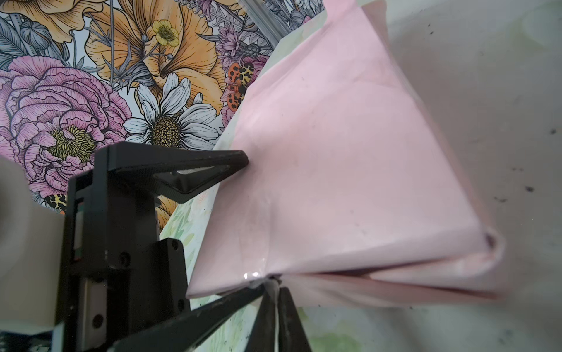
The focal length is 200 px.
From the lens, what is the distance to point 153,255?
0.135 meters

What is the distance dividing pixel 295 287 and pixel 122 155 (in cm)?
11.9

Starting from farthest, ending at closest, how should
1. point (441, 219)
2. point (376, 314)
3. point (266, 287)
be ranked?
point (376, 314) > point (266, 287) > point (441, 219)

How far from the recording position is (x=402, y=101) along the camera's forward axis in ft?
0.220

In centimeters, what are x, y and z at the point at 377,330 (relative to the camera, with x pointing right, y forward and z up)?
(5.5, 10.7, -7.3)

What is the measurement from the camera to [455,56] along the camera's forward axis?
14.4 cm

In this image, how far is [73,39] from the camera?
0.474 meters

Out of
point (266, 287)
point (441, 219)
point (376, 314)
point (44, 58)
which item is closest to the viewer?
point (441, 219)

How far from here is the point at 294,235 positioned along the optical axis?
0.263 ft

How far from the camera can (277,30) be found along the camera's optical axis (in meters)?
0.623

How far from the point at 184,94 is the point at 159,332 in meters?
0.644

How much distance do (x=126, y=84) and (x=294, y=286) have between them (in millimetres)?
684

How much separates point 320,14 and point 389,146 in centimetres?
49.6

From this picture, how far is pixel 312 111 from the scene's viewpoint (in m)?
0.104

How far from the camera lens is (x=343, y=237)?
0.065m

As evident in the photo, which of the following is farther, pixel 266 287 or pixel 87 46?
pixel 87 46

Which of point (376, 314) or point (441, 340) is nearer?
point (441, 340)

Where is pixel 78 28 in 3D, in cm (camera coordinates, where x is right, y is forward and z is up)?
(-47.1, 47.2, 35.3)

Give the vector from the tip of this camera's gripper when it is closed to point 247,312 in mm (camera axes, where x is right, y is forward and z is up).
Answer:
(-25, 91, -60)

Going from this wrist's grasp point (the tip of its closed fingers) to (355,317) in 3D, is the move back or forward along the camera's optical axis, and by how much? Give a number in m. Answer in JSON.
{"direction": "forward", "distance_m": 0.023}

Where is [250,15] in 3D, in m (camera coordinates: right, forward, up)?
(-0.078, 0.605, 0.489)

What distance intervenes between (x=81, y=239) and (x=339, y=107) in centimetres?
14.3

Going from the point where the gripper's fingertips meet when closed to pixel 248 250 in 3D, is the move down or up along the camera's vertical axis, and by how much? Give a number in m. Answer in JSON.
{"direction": "up", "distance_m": 0.021}

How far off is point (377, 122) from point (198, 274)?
0.383ft

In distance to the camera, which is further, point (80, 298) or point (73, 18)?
point (73, 18)

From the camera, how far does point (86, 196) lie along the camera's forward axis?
0.111 metres

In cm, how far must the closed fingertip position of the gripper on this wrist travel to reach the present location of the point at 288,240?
3.3
